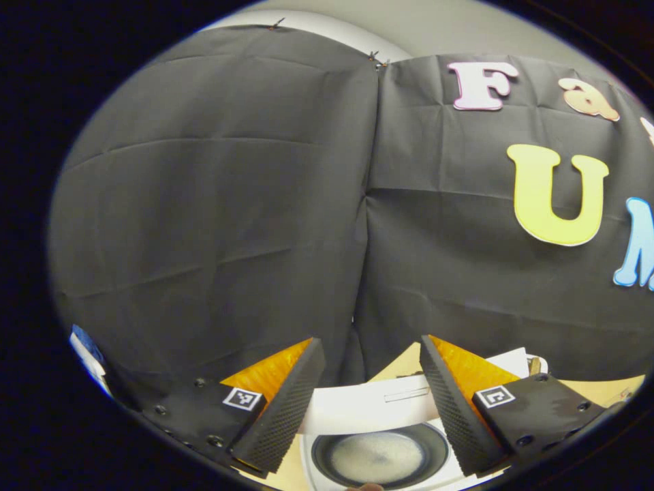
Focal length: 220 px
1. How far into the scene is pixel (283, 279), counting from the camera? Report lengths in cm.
64.3 centimeters
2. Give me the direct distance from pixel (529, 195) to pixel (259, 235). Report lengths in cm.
74.4 centimeters
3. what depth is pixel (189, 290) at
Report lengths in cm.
49.8 centimeters
